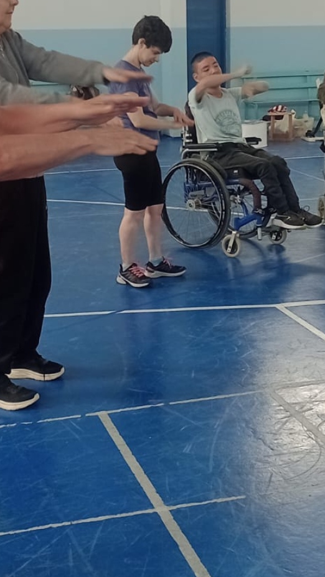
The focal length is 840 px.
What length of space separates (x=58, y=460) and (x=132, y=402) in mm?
440

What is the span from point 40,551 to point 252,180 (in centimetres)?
301

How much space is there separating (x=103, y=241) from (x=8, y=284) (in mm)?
2388

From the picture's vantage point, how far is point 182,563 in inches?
82.8

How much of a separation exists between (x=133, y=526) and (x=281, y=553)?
385mm

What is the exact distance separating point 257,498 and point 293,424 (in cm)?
46

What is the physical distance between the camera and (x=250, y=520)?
2275 millimetres

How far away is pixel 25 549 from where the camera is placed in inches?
86.0

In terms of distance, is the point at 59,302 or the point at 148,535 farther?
the point at 59,302

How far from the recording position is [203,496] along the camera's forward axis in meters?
2.39

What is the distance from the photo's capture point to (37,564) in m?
2.12

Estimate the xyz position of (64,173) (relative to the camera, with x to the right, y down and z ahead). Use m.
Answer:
(-0.94, -1.10, 7.98)

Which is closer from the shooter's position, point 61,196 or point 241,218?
point 241,218

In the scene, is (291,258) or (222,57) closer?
(291,258)

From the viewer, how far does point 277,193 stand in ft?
15.5

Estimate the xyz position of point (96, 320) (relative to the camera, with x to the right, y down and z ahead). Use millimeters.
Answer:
(-298, 140, 3830)

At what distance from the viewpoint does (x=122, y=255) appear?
14.1 feet

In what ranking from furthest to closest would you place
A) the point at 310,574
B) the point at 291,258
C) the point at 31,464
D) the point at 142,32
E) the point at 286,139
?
the point at 286,139 > the point at 291,258 > the point at 142,32 > the point at 31,464 > the point at 310,574

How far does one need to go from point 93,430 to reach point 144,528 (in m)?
0.60

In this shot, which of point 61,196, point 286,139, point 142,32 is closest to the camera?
point 142,32

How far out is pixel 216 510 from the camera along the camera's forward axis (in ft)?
7.62

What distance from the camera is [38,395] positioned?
3.04 metres

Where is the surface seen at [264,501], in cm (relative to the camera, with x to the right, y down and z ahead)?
(28, 57, 236)
